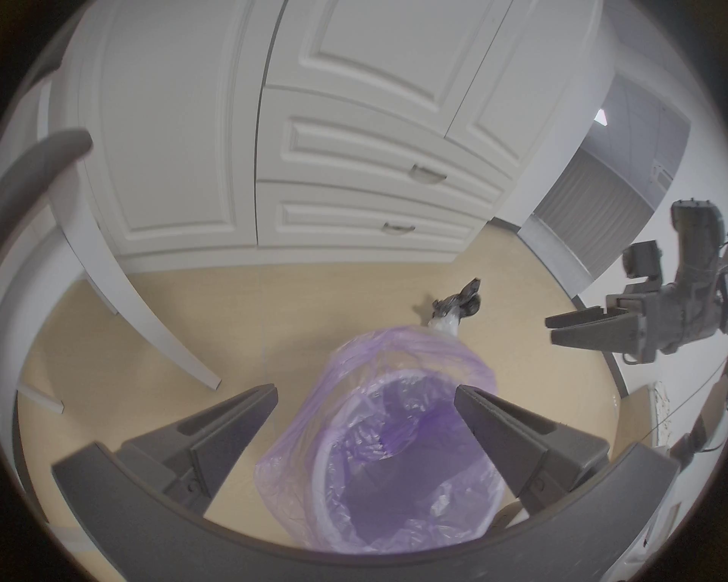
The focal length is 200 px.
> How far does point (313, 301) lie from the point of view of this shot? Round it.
52 cm from the camera.
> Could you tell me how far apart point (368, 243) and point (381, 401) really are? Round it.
Approximately 49 cm.
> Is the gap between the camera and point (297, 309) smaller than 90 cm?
yes
